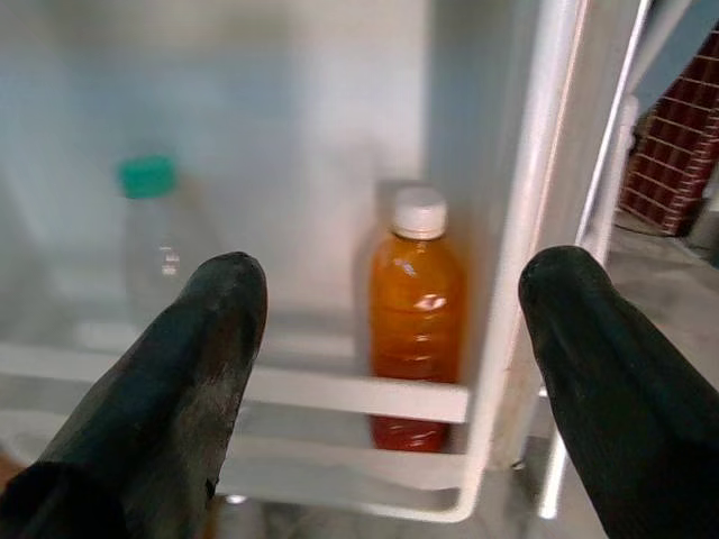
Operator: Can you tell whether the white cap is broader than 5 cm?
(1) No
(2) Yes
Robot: 1
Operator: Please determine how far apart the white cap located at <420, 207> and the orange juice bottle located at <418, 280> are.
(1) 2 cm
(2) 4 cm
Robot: 2
